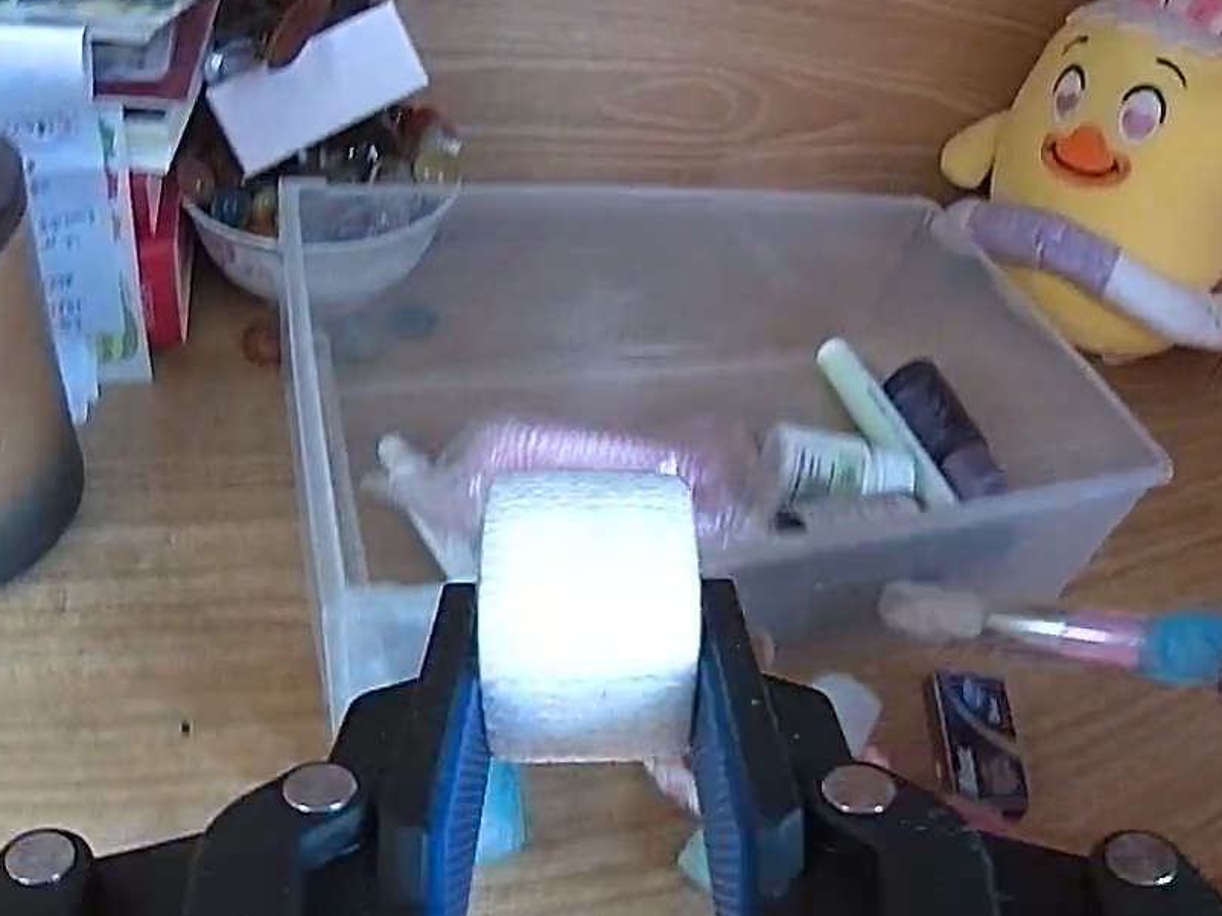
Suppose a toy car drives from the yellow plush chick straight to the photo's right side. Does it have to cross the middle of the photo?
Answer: no
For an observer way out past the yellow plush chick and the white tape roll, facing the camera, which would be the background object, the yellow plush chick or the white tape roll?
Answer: the white tape roll
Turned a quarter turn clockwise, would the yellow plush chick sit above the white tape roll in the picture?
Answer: no
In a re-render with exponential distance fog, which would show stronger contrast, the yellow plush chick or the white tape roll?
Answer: the white tape roll
